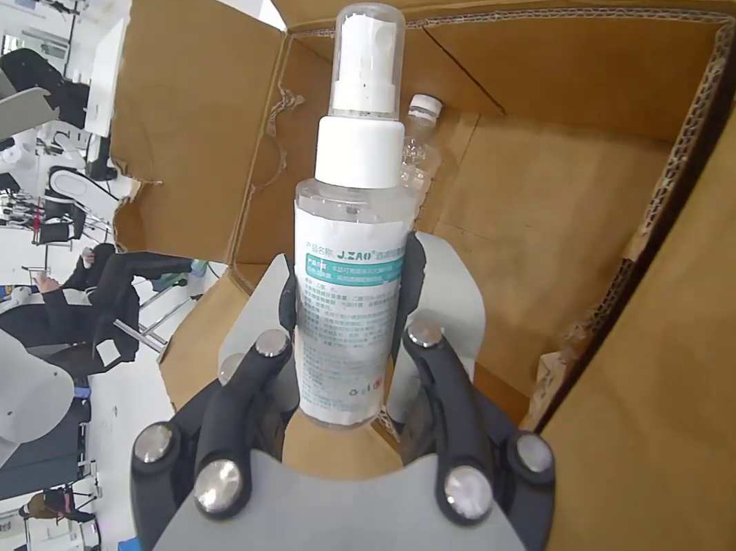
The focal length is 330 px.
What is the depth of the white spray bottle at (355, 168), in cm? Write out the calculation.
True size ≈ 14.2 cm
Opposite edges: (355, 4), (355, 425)
Apparent size = 425 - 4 = 421 px
Depth = focal length · true size / apparent size = 330 · 14.2 / 421 = 11.1 cm
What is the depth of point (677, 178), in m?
0.105
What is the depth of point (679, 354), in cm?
9.7
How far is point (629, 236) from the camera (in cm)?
22.9
